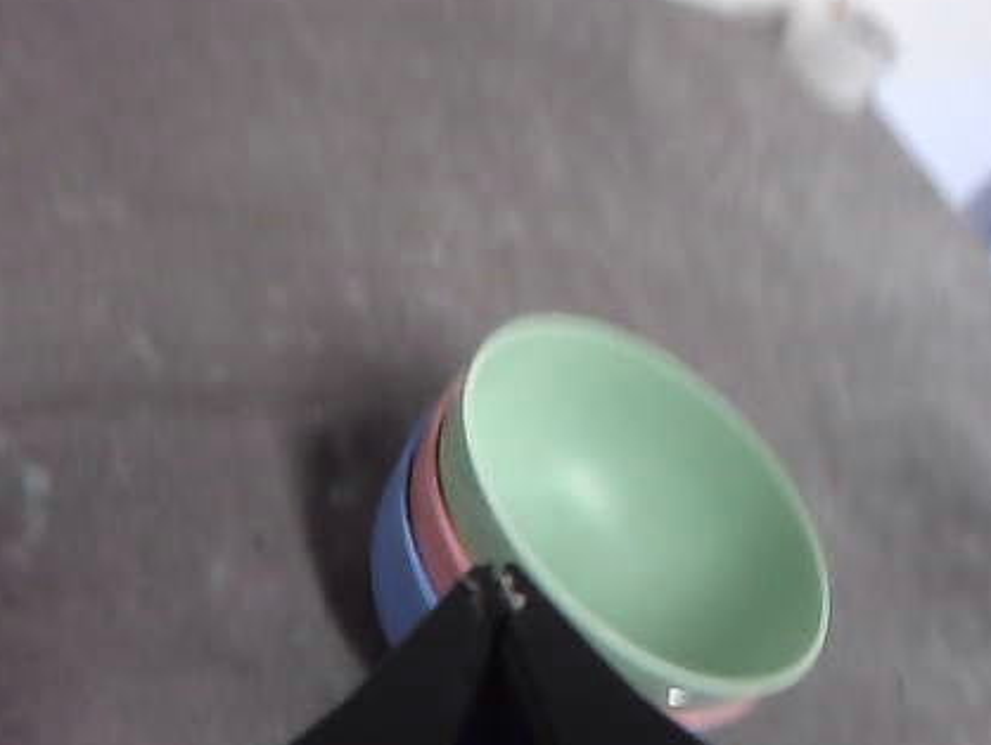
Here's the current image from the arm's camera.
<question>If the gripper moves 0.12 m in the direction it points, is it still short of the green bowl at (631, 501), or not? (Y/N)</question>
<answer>Y</answer>
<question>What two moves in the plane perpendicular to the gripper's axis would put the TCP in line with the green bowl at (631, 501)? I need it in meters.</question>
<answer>You'd move 0.056 m right and 0.127 m down.</answer>
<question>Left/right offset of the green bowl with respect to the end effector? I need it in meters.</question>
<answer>0.056 m right, roughly.</answer>
